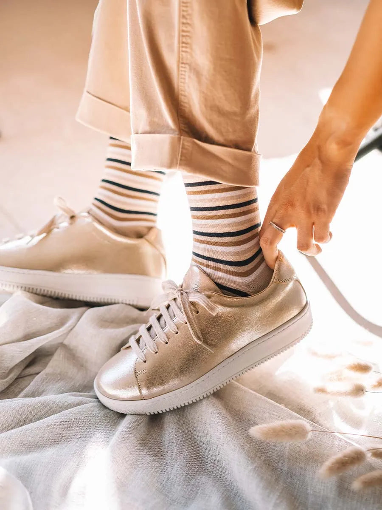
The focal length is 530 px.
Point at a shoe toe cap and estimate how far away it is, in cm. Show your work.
Pixel: (119, 378)
Opposite edges: (114, 399), (124, 349)
Span in pixels = sqrt((124 - 114)^2 + (399 - 349)^2) = 51 px
Actual span ≈ 5.8 cm
Distance = focal length * actual span / span in pixels = 530 * 5.8 / 51 = 60.3 cm
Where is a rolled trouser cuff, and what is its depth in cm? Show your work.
Pixel: (195, 158)
Opposite edges: (131, 146), (257, 170)
Span in pixels = sqrt((257 - 131)^2 + (170 - 146)^2) = 128 px
Actual span ≈ 13.4 cm
Distance = focal length * actual span / span in pixels = 530 * 13.4 / 128 = 55.5 cm
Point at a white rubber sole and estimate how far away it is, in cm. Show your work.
Pixel: (221, 369)
Opposite edges: (112, 409), (311, 325)
Span in pixels = sqrt((311 - 112)^2 + (409 - 325)^2) = 216 px
Actual span ≈ 24.9 cm
Distance = focal length * actual span / span in pixels = 530 * 24.9 / 216 = 61.1 cm
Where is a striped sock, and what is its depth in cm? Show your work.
Pixel: (227, 235)
Opposite edges: (206, 180), (248, 295)
Span in pixels = sqrt((248 - 206)^2 + (295 - 180)^2) = 122 px
Actual span ≈ 14.2 cm
Distance = focal length * actual span / span in pixels = 530 * 14.2 / 122 = 61.7 cm
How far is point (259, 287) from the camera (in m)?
0.626
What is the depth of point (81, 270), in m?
0.774
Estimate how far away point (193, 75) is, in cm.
53.4
